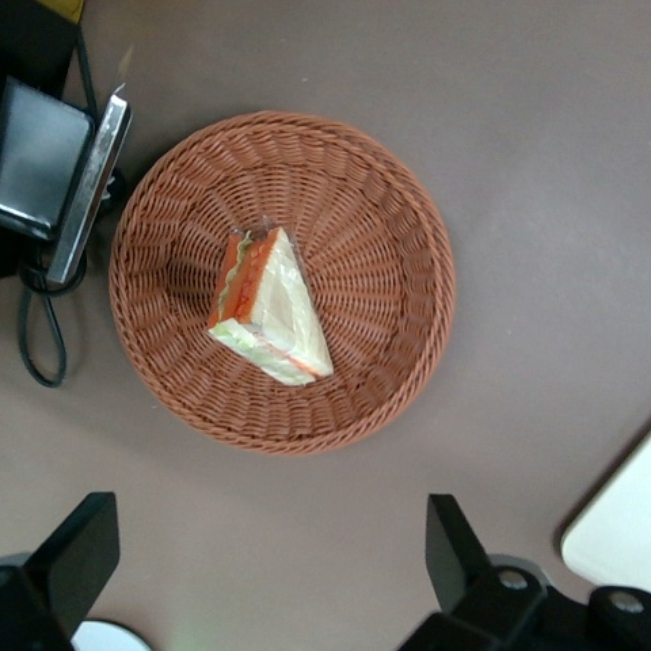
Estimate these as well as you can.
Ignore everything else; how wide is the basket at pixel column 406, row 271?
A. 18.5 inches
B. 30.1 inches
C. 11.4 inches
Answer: C
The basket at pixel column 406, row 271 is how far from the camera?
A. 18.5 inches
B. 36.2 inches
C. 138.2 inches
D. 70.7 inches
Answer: A
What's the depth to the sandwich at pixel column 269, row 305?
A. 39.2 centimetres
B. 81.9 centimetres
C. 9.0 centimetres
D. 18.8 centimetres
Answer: A
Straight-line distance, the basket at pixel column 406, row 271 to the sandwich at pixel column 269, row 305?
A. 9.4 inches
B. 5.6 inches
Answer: B
